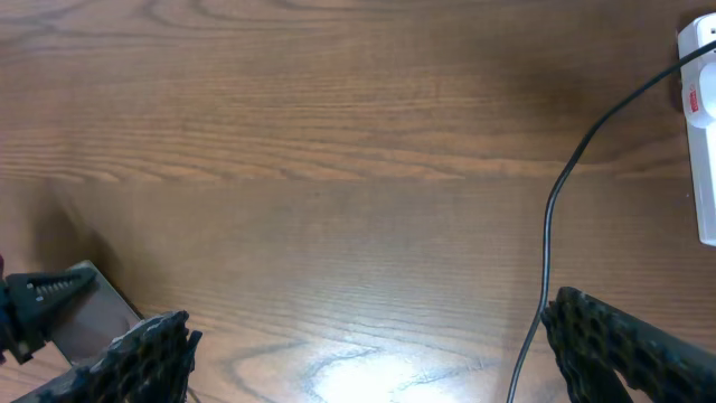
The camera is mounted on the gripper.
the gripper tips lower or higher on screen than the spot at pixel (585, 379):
higher
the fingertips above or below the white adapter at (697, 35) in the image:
below
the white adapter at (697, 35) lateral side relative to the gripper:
right
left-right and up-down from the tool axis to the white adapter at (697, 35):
right by 300 millimeters, then up by 71 millimeters
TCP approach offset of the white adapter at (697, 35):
280 millimeters
